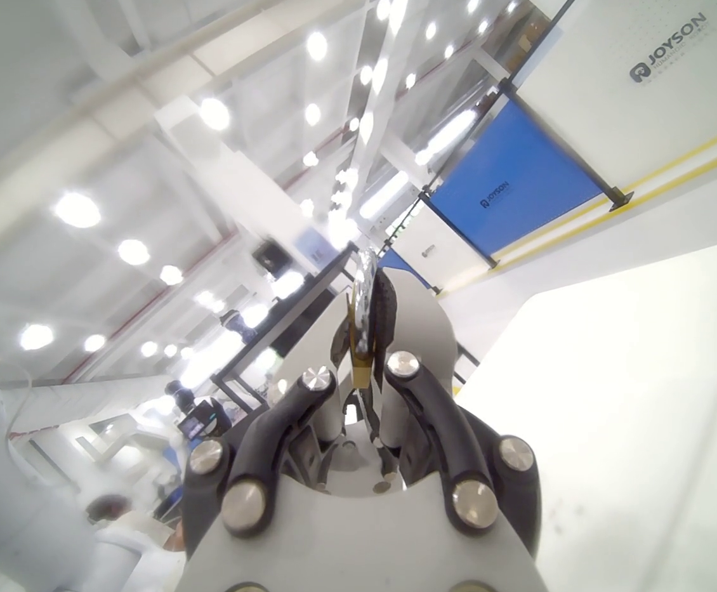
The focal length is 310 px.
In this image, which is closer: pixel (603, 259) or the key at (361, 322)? The key at (361, 322) is in front.
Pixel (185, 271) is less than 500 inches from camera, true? yep
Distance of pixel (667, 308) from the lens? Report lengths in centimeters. Close to 34.0 centimeters.
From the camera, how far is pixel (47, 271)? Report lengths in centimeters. Somewhere near 385.6 centimeters.
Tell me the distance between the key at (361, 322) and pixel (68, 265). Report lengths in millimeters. About 5557 millimeters.
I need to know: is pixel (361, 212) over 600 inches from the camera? nope
